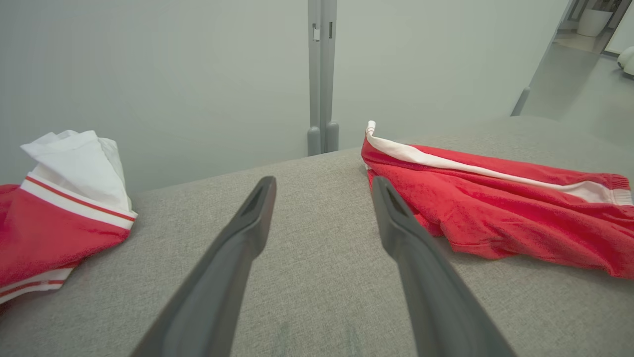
Question: Depth to the point at (85, 99), please. Give it in inches.
Answer: 16.2 inches.

Question: For this image, is the point at (322, 188) less than 20 inches away from the camera? Answer yes or no.
Answer: Yes.

Question: Do you think the point at (243, 157) or the point at (121, 69) is closer to the camera?
Answer: The point at (121, 69).

Question: What is the distance between the point at (132, 318) and the point at (322, 188), measured point to point? Give it in inches.
Answer: 7.8 inches.

